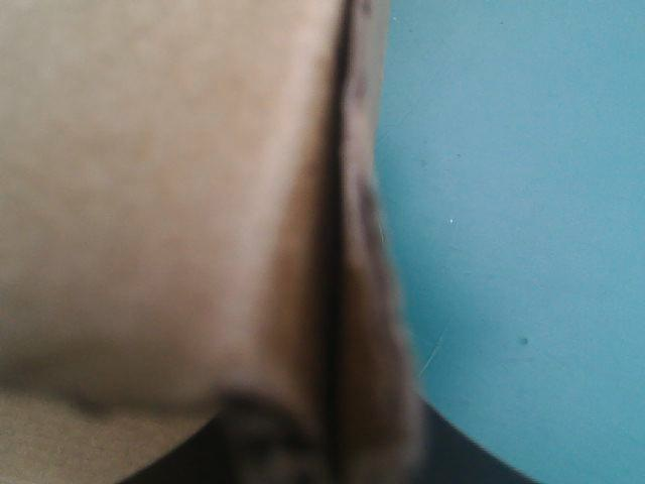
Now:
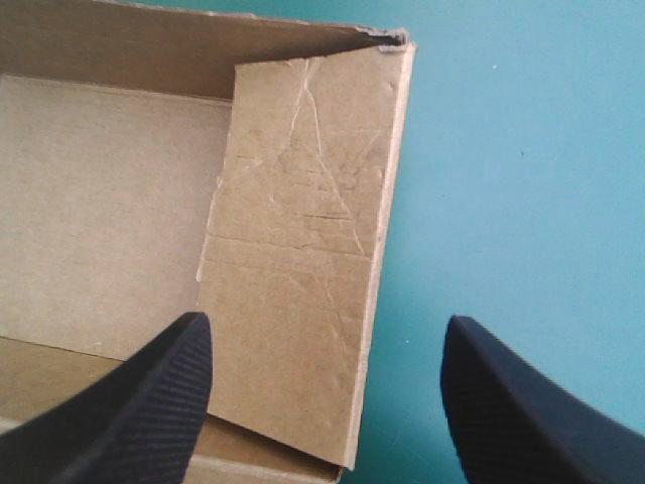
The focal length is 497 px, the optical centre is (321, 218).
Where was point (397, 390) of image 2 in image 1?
[442, 284]
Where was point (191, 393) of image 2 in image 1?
on the gripper
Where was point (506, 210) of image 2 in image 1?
[593, 40]
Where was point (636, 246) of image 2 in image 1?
out of view
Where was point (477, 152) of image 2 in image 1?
out of view
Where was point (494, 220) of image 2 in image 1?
[576, 55]
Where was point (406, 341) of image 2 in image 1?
[454, 220]
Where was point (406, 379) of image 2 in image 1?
[455, 269]
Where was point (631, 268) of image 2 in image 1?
out of view
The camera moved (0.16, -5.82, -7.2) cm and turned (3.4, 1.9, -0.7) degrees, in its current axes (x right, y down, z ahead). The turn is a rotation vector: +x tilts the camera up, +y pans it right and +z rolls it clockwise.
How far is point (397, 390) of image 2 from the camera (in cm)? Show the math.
In image 1: (442, 284)
Lens distortion: small
Corrected for the turn = (442, 284) rotated by (-3.4, -1.9, 0.7) degrees = (425, 315)
Parallax in y = 315 - 390 = -75 px
Pixels from centre = 315 - 218 = 97 px
Depth = (focal length * move down - pixels from centre * move ahead) / parallax = (497 * (-5.82) - 97 * (-7.2)) / (-75) = (-2892.54 - (-698.4)) / (-75) = -2194.14 / (-75) = 29.3 cm
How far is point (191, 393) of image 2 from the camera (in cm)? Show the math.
In image 1: it moves with the camera, so can't triangulate
Depth by eye ~ 10.6 cm
